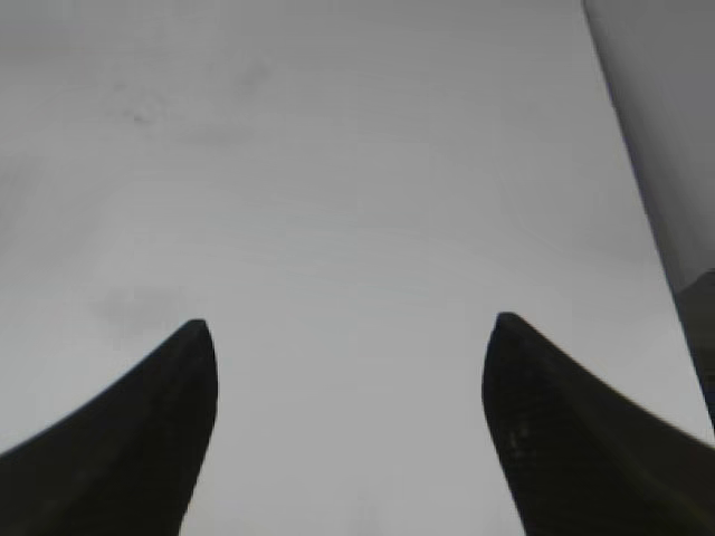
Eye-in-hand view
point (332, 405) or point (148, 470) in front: Point (148, 470).
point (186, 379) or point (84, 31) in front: Point (186, 379).
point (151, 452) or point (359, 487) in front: Point (151, 452).
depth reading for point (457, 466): 32 cm.
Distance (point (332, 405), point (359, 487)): 5 cm.
